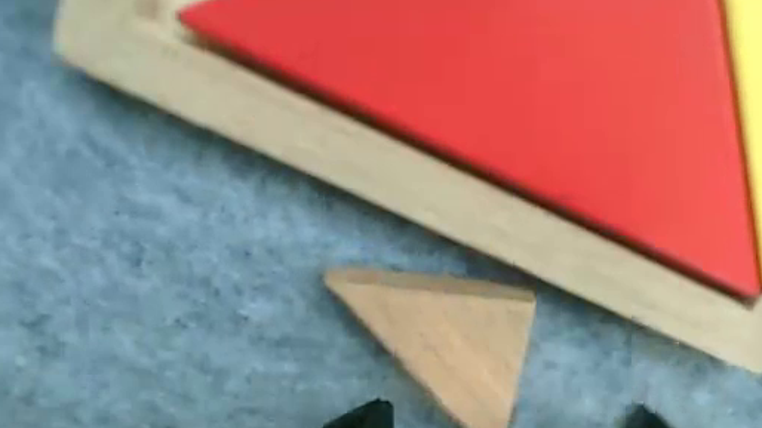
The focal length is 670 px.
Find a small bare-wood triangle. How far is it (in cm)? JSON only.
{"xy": [448, 330], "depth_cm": 10.9}
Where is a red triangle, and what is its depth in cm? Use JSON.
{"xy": [507, 73], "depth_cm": 9.1}
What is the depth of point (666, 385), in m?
0.124
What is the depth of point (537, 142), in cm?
9.5
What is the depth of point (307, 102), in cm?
9.6
